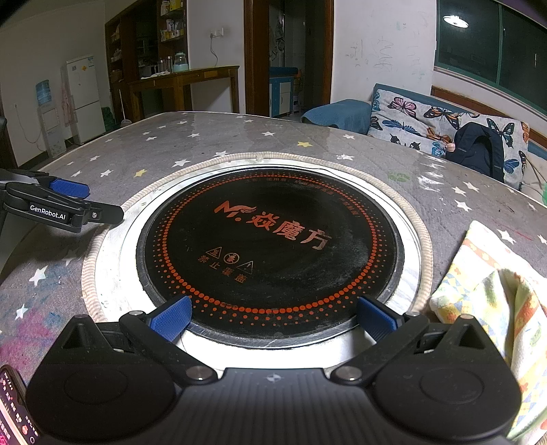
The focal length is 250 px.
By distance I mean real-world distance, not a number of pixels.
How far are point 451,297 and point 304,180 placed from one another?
192 millimetres

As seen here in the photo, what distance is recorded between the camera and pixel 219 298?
0.15 metres

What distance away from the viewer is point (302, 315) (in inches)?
5.72

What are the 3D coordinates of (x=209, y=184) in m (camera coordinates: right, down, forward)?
(-0.073, -0.059, 0.266)

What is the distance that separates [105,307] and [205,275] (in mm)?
75

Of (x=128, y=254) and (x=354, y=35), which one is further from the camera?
(x=354, y=35)

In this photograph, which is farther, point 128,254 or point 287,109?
point 287,109

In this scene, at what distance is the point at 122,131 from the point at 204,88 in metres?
2.12

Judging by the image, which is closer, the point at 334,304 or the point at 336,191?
the point at 334,304

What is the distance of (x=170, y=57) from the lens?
1.72 metres

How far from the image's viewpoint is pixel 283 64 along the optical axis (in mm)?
3121

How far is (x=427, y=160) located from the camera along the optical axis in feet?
1.13

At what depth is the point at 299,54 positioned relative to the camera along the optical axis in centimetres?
310.3

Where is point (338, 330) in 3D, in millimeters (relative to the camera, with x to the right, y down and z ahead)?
(36, 53, 137)

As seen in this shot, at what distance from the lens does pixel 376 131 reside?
4.350 ft

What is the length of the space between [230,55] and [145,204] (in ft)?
7.51

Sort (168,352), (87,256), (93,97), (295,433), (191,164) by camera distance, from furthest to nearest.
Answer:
(93,97) → (191,164) → (87,256) → (168,352) → (295,433)

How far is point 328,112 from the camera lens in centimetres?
107.8

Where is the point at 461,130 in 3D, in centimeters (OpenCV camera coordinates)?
(93.6, -54.4, 94.5)

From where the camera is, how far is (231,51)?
1809mm

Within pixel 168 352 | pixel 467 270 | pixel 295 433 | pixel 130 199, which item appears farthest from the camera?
pixel 130 199

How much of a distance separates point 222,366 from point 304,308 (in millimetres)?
59

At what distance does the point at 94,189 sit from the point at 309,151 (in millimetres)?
292
